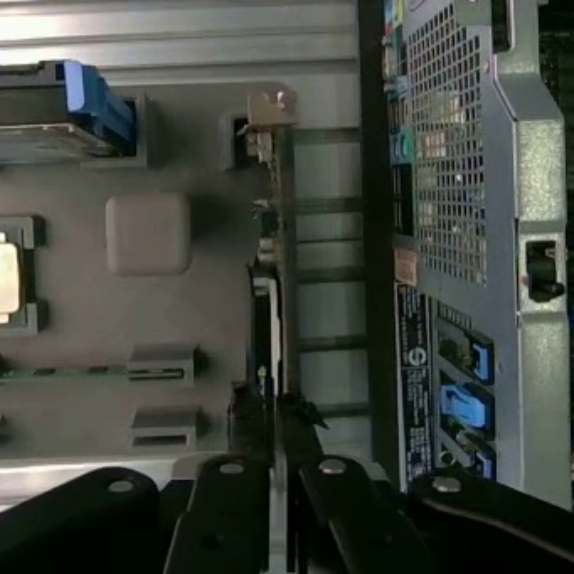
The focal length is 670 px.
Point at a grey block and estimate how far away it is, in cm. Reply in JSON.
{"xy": [148, 226], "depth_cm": 23.2}
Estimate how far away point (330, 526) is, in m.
0.09
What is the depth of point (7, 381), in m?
0.35
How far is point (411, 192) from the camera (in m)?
0.33
